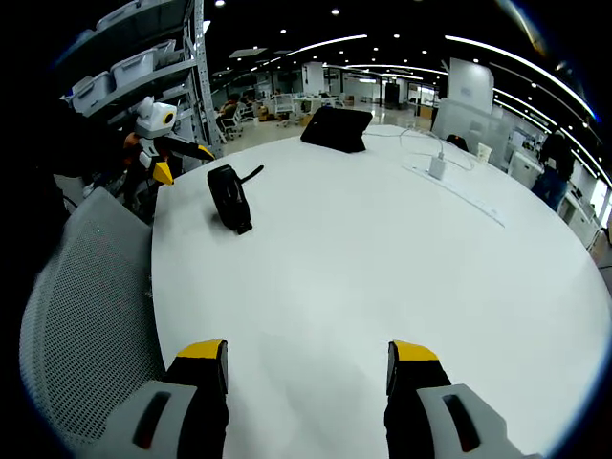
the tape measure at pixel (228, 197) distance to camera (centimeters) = 28
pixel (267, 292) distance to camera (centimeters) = 21
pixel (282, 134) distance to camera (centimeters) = 299
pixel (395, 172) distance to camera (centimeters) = 42
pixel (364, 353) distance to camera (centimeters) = 16
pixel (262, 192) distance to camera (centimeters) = 37
